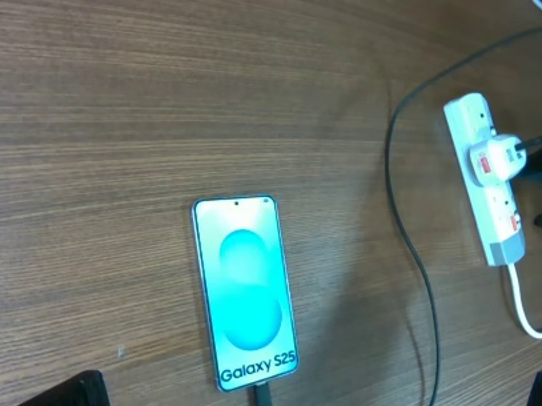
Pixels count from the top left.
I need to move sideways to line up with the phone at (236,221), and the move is 6.6 cm left.
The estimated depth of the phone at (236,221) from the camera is 33.5 cm.
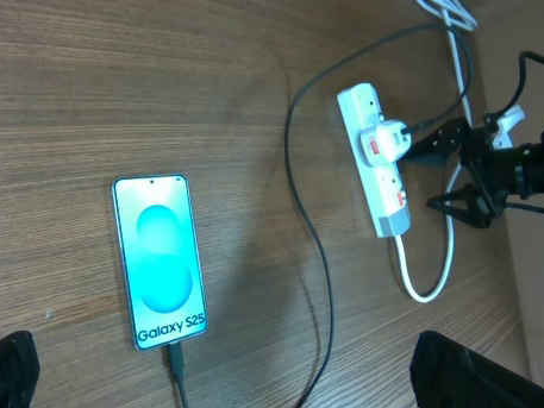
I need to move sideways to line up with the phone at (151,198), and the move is 6.6 cm left.
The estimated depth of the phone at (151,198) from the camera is 33.5 cm.
